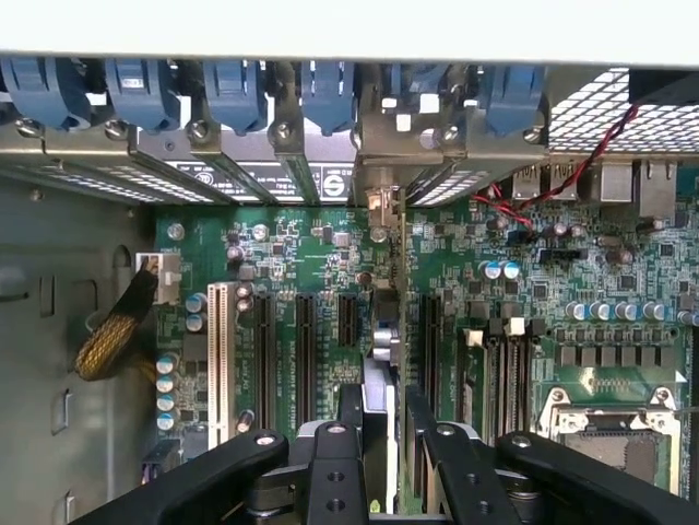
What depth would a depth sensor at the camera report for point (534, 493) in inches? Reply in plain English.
The camera sees point (534, 493) at a depth of 3.7 inches.
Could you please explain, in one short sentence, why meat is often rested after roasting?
Resting helps the meat keep more of its juices when it is cut.
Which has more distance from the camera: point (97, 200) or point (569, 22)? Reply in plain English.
Of the two, point (569, 22) and point (97, 200), the farther is point (97, 200).
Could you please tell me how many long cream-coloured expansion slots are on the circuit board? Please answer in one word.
One
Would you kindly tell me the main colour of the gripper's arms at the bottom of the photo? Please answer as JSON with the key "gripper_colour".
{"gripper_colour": "black"}
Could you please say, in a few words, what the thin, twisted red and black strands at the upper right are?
Twisted electrical wires
